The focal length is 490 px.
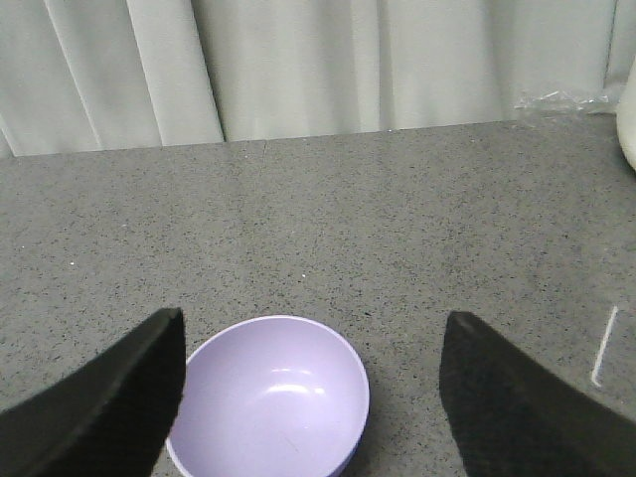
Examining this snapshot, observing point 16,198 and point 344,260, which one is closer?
point 344,260

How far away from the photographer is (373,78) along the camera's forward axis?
0.699 meters

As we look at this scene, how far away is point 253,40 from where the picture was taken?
676 millimetres

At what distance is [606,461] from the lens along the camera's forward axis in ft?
0.204

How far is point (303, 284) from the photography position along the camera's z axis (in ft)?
1.582

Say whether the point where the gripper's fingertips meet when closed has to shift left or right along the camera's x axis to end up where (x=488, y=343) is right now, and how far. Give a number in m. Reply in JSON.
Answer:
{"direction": "right", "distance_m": 0.035}

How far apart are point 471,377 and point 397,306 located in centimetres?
35.2

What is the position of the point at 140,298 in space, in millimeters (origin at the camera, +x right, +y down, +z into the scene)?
(-172, 74, 487)

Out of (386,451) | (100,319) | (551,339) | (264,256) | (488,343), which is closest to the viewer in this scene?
(488,343)

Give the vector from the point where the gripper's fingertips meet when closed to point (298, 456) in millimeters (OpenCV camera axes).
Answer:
(-11, 125, 210)

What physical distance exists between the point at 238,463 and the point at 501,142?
533 mm

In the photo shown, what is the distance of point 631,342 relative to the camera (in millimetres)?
399

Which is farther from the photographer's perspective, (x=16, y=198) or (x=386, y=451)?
(x=16, y=198)

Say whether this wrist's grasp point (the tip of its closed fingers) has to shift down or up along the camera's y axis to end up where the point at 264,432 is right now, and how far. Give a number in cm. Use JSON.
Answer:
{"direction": "down", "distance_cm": 11.7}

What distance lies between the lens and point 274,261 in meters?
0.514

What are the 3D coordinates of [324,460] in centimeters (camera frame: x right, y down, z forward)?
(0.6, 15.2, 31.8)

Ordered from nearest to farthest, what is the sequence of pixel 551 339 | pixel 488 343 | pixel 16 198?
1. pixel 488 343
2. pixel 551 339
3. pixel 16 198

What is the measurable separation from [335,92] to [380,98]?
0.216ft

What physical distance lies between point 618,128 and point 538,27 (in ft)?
0.592

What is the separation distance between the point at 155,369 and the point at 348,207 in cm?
49.2

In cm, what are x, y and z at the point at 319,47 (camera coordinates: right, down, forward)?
(0.5, -23.9, 67.0)

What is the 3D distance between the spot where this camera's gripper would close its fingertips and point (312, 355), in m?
0.254

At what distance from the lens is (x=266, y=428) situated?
35.1 centimetres

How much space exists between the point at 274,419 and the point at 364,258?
0.655 feet

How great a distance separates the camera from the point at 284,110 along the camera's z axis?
72.7 centimetres

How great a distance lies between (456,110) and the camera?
0.724m

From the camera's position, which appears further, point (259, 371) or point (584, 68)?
point (584, 68)
